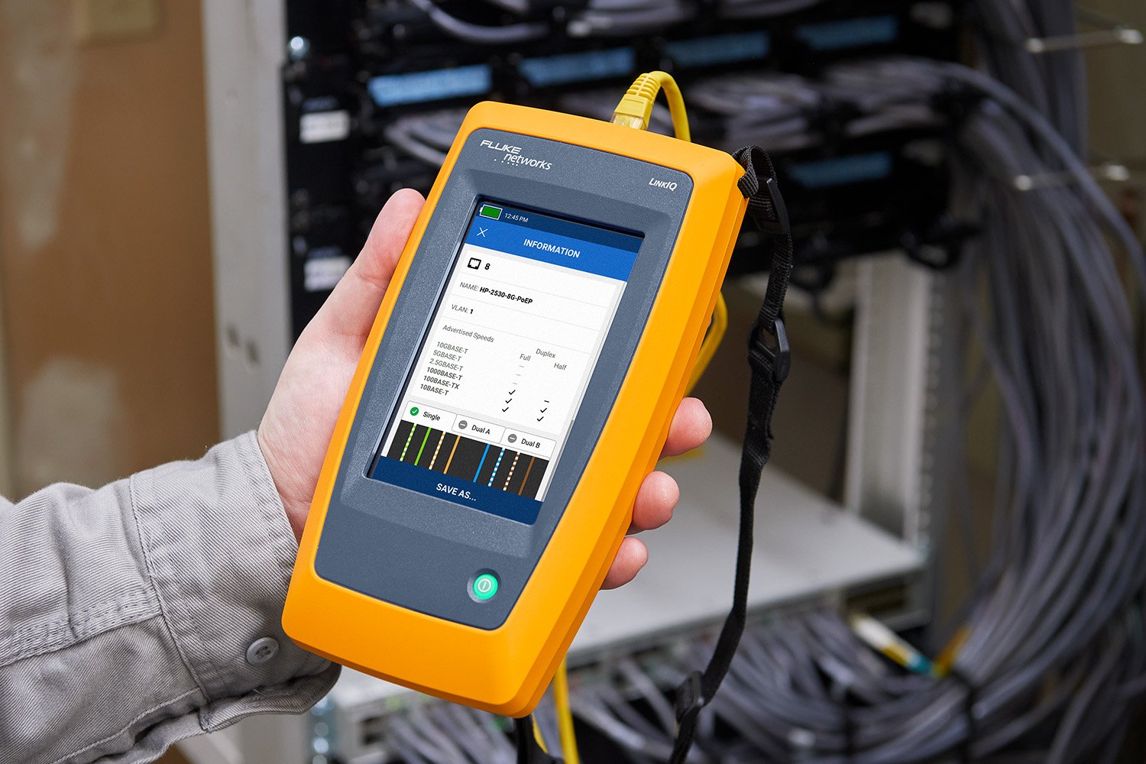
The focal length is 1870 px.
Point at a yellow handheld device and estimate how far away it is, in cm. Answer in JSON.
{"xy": [513, 401], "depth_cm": 60.2}
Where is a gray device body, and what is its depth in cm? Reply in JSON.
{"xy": [446, 530], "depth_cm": 58.7}
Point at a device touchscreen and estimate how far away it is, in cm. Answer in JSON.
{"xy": [506, 360], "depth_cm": 60.6}
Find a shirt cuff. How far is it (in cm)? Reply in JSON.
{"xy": [227, 581], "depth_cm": 59.5}
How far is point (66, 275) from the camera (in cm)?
87.6
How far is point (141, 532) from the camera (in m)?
0.598
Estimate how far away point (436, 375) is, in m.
0.609
